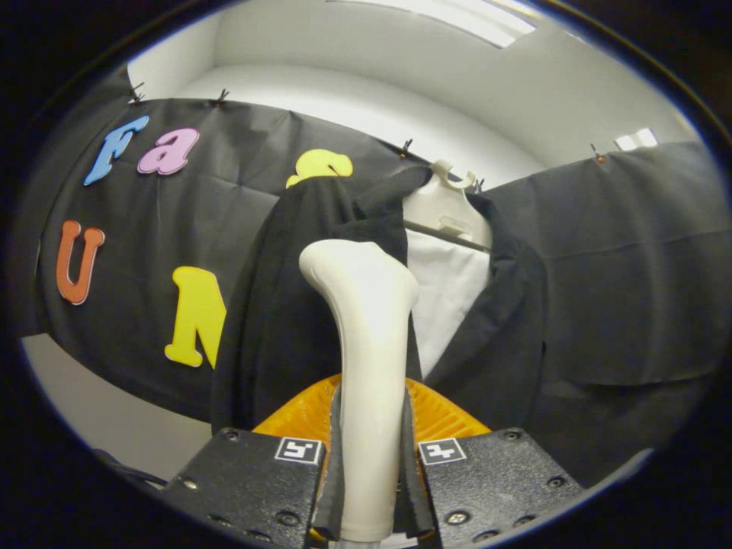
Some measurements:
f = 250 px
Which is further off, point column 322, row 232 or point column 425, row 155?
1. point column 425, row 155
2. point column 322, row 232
1
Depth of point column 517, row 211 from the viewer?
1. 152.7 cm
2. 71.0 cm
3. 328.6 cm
2
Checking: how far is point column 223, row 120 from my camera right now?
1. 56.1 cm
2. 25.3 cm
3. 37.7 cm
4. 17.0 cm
1
